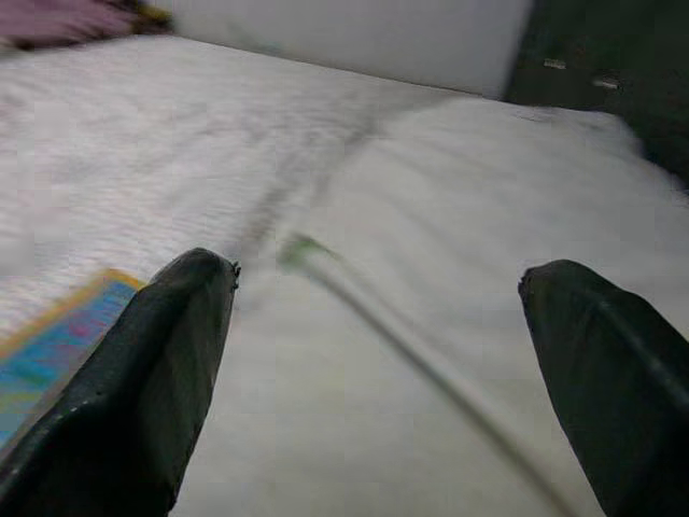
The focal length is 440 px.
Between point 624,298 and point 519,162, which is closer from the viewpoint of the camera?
point 624,298

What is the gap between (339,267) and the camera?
223 mm

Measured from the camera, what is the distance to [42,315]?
0.344m

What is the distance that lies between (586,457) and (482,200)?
184mm

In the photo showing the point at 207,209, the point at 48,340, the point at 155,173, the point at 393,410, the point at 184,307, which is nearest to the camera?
the point at 184,307

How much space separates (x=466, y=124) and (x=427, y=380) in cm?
26.5

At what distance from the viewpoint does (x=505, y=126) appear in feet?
1.151

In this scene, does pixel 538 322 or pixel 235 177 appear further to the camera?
pixel 235 177

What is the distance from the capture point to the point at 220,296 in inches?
3.59

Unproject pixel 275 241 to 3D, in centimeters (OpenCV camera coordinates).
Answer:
(-8.1, -1.5, 49.2)

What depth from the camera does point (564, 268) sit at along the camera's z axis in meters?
0.090

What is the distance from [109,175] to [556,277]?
1.937 ft

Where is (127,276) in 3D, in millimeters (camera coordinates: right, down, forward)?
(-200, 19, 396)

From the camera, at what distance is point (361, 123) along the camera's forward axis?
0.910 meters

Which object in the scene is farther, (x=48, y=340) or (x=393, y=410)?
(x=48, y=340)

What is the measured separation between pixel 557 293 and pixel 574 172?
22.1cm

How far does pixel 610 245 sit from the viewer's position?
0.681 feet

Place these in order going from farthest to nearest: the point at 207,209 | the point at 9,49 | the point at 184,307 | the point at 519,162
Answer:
the point at 9,49, the point at 207,209, the point at 519,162, the point at 184,307

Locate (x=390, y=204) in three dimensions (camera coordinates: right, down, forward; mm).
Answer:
(26, -31, 266)

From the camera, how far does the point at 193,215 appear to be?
50.7 centimetres

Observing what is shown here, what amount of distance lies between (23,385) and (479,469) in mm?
291

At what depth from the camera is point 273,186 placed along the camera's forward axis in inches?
23.74

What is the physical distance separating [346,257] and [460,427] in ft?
0.352
